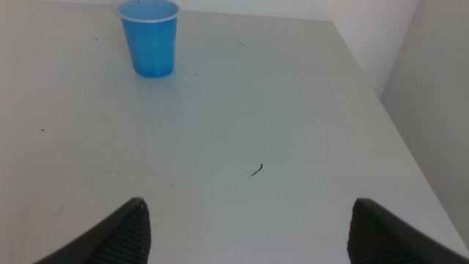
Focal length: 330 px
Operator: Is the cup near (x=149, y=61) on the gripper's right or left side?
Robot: left
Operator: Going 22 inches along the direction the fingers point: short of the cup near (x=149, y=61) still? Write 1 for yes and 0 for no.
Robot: 0
